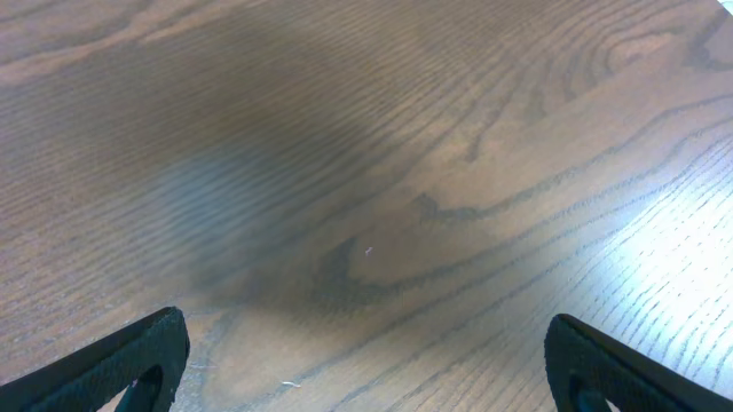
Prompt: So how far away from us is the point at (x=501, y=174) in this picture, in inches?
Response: approximately 10.3 inches

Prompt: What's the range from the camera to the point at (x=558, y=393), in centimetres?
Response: approximately 8.6 centimetres

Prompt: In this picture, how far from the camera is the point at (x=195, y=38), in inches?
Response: approximately 10.0 inches

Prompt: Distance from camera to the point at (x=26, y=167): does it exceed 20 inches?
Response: no

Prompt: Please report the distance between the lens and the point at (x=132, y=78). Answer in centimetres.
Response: approximately 23.5 centimetres

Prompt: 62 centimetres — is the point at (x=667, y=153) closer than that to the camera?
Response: yes

